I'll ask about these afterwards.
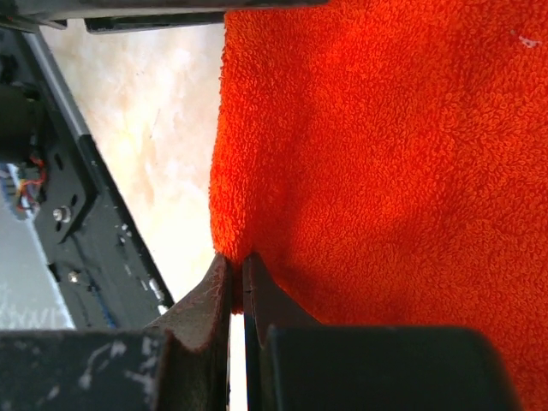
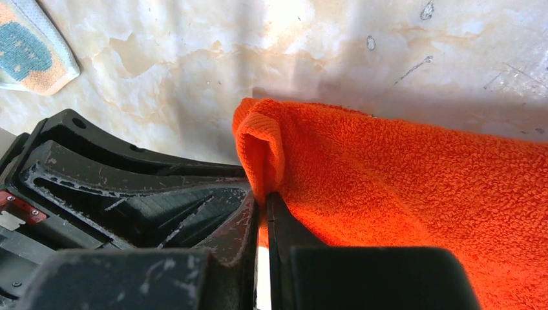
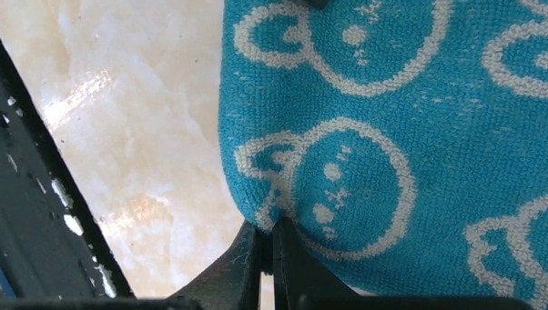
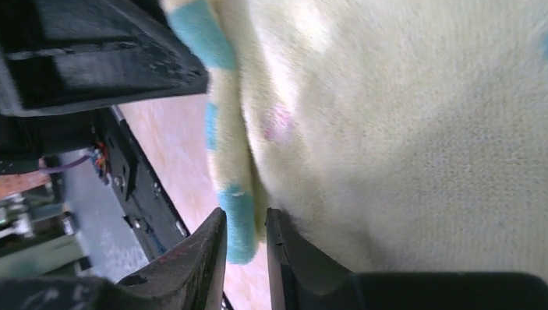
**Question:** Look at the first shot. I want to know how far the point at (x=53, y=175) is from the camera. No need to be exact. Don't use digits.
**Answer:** Twenty-eight centimetres.

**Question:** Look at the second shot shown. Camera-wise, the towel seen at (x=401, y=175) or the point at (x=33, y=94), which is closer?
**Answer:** The towel seen at (x=401, y=175).

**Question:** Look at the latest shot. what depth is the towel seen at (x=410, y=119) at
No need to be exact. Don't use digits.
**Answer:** Eleven centimetres.

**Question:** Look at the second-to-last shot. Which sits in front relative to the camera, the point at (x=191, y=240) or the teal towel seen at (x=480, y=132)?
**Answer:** The teal towel seen at (x=480, y=132).

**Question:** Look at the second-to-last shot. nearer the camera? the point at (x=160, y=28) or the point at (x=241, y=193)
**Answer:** The point at (x=241, y=193).

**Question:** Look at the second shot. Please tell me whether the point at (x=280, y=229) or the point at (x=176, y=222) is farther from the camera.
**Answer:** The point at (x=176, y=222).

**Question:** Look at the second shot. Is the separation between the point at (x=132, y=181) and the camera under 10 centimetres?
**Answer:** Nope.

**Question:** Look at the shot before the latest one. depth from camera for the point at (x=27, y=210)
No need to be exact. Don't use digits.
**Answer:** Nineteen centimetres.

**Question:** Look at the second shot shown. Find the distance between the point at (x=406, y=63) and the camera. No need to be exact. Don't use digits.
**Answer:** Twelve centimetres.

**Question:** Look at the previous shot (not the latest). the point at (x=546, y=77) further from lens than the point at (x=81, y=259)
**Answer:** Nope.

